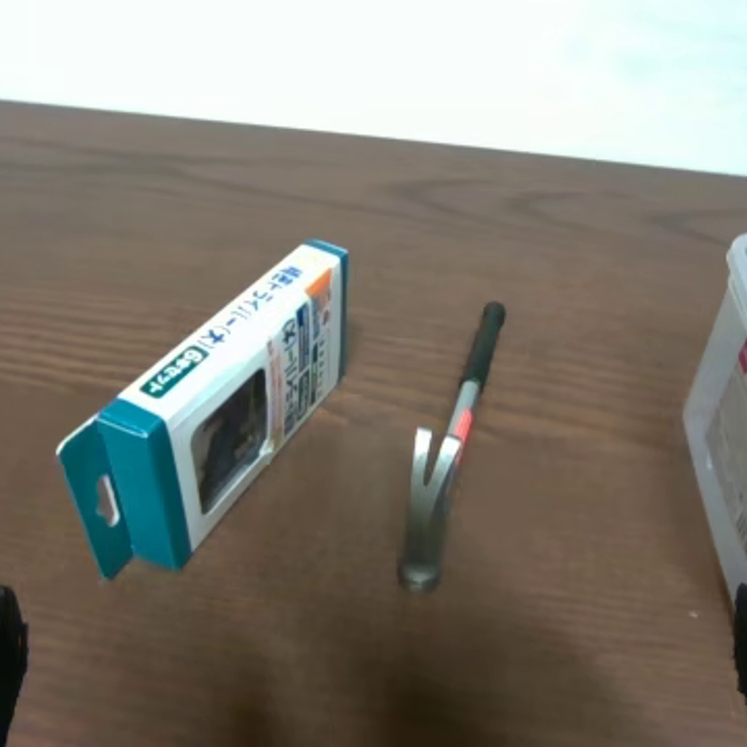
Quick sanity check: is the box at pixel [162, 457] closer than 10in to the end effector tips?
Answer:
yes
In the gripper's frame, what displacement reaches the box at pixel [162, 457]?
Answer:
left 3.1in, then down 2.0in, then forward 4.6in
